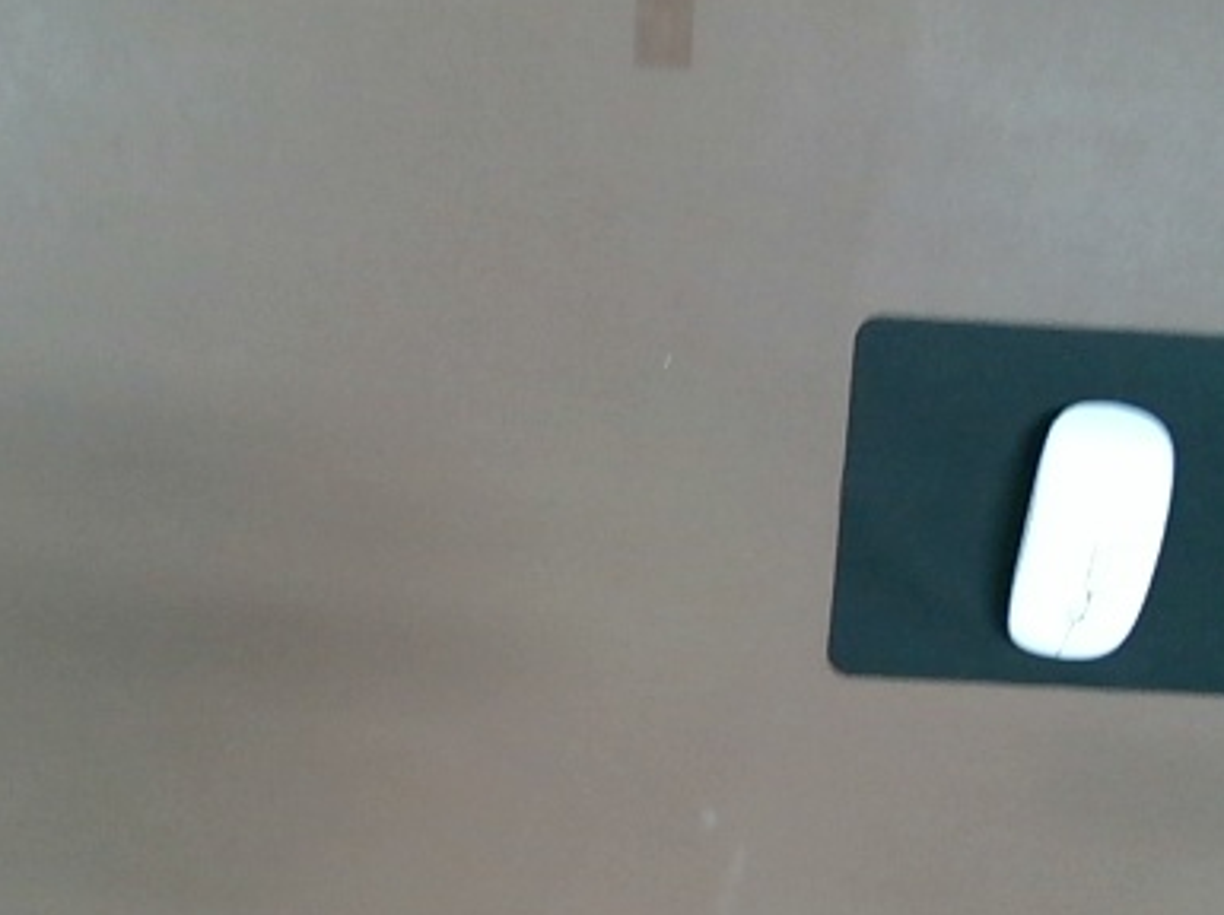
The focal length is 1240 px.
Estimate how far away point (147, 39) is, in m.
0.514
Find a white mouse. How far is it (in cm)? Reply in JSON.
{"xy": [1107, 455], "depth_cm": 52.4}
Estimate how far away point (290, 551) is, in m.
0.558
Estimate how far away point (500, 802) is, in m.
0.581
